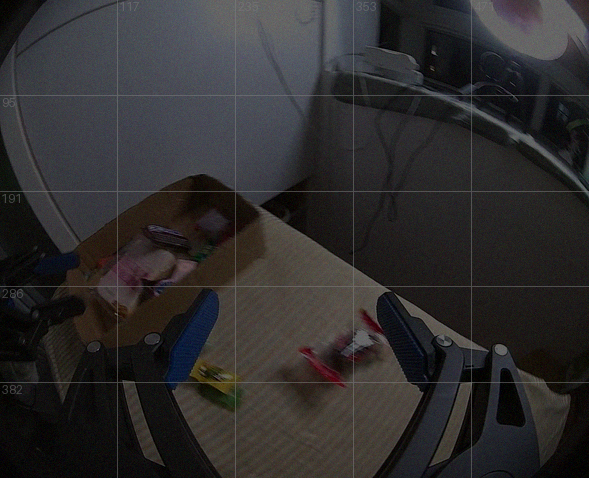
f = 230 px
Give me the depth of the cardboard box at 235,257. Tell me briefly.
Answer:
About 24.6 cm from the camera.
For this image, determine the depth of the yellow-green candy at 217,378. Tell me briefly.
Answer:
Approximately 17.1 cm.
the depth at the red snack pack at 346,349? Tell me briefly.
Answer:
Approximately 17.6 cm.
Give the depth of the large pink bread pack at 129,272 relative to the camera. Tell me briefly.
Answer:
21.7 cm.
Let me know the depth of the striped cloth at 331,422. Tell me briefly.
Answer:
It's 15.1 cm away.
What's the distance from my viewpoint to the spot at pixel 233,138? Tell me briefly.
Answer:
Somewhere near 41.8 cm.
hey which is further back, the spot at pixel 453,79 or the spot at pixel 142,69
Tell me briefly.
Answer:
The farther one is the spot at pixel 453,79.
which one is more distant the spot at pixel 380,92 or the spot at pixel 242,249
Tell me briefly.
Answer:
I'd go with the spot at pixel 380,92.
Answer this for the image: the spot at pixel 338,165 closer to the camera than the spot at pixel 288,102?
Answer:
No
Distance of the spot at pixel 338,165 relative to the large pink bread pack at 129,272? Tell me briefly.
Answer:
About 54.9 cm, straight-line.
